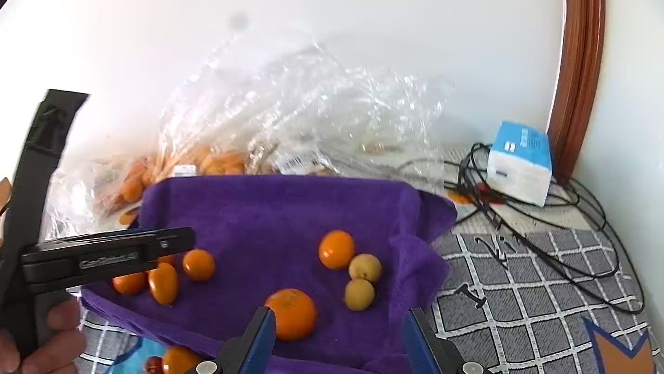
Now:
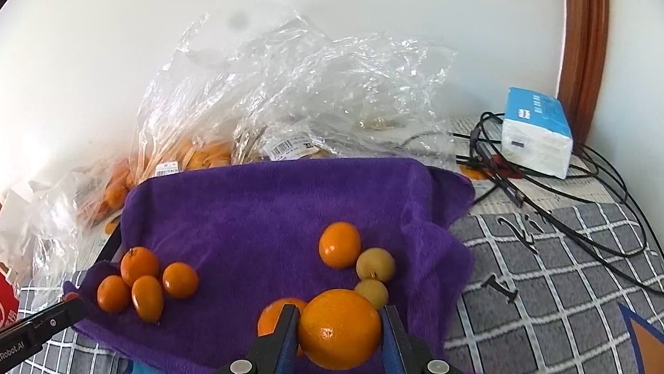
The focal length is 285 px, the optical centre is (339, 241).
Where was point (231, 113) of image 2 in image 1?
[247, 127]
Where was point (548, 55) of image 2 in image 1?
[541, 91]
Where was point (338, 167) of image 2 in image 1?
[340, 184]
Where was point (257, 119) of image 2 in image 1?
[271, 135]
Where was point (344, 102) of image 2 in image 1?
[349, 127]
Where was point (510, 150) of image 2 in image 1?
[495, 179]
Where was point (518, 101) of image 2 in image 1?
[507, 135]
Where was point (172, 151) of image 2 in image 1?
[190, 155]
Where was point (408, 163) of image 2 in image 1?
[401, 186]
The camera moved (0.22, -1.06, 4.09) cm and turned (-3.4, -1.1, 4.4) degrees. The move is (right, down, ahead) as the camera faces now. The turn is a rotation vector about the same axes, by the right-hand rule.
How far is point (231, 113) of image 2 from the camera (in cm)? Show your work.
In image 1: (247, 127)
Lens distortion: too large to triangulate
Depth by eye ≈ 33.0 cm
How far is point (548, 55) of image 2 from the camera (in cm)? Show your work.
In image 1: (541, 91)
Lens distortion: too large to triangulate
Depth by eye ≈ 29.0 cm
